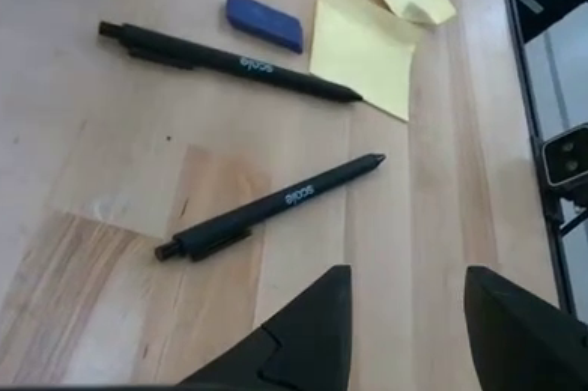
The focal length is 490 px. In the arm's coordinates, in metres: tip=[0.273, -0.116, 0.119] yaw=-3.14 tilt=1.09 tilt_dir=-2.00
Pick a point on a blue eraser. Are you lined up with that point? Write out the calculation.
Blue eraser: pixel (263, 18)
Where the gripper would land if it went straight down: (203, 383)
Error right in the image ≈ -0.011 m (measured in the arm's xy plane; from this camera angle, the point appears right of the landing spot)
Error up in the image ≈ 0.190 m
Image right, in the arm's axes = (cos(yaw), sin(yaw)) = (cos(-3.14), sin(-3.14)) = (-1.000, -0.002)
Image up, in the arm's axes = (-sin(yaw), cos(yaw)) = (0.002, -1.000)
Move = error right × image right + error up × image up = -0.011 × (-1.000, -0.002) + 0.190 × (0.002, -1.000) = (0.011, -0.190) m
New position = tip + move = (0.273, -0.116) + (0.011, -0.190) = (0.284, -0.306) m
Length of the move = √(0.011² + (-0.190)²) = 0.190 m
Lined up (within 0.02 m)? 0.190 ≥ 0.02, so no
